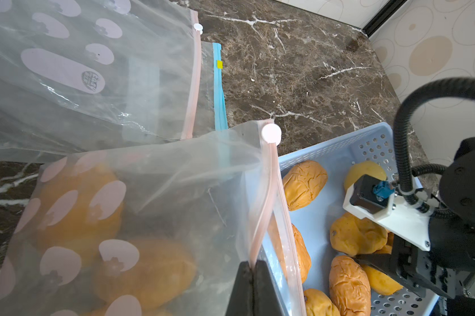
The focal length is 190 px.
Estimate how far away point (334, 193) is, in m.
0.363
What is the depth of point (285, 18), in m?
0.489
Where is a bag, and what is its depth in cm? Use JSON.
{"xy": [99, 69], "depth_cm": 21.0}
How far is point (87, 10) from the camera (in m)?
0.216
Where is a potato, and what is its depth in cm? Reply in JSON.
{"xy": [304, 181], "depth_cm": 27.5}
